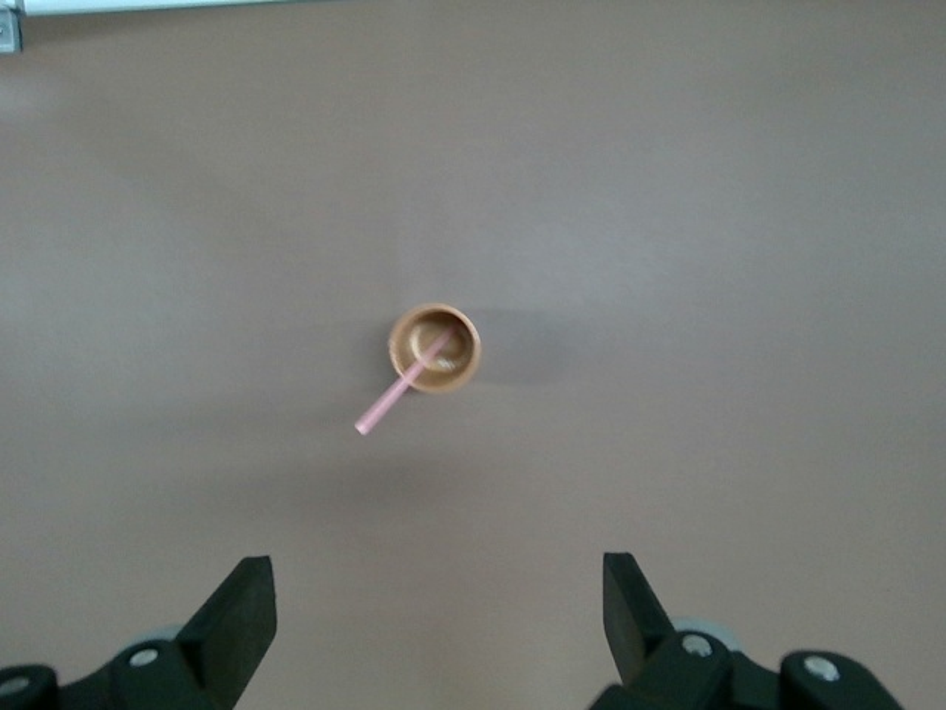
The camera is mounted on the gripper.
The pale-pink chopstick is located 435 mm from the end effector's fingertips.
